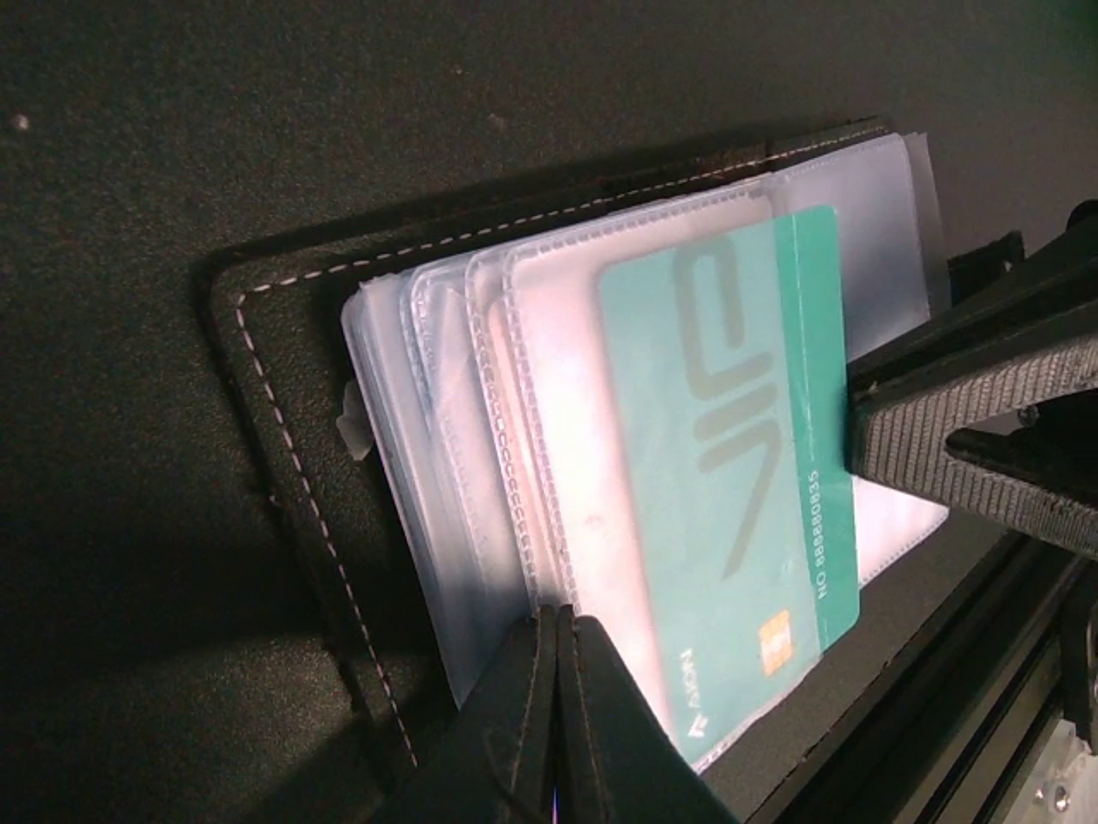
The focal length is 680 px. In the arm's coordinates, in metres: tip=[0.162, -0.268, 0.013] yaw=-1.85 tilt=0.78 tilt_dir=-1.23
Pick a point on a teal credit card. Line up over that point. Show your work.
Teal credit card: pixel (723, 325)
Where the gripper would land: (512, 630)
Offset right in the image ≈ 0.026 m
Offset up in the image ≈ 0.047 m
Image right, in the arm's axes = (cos(yaw), sin(yaw)) = (cos(-1.85), sin(-1.85)) = (-0.276, -0.961)
Image up, in the arm's axes = (-sin(yaw), cos(yaw)) = (0.961, -0.276)
Move = offset right × image right + offset up × image up = 0.026 × (-0.276, -0.961) + 0.047 × (0.961, -0.276) = (0.038, -0.038) m
Goal = tip + move = (0.162, -0.268) + (0.038, -0.038) = (0.200, -0.306) m
Length of the move = √(0.038² + (-0.038)²) = 0.054 m
Already lined up (within 0.02 m)? 0.054 ≥ 0.02, so no
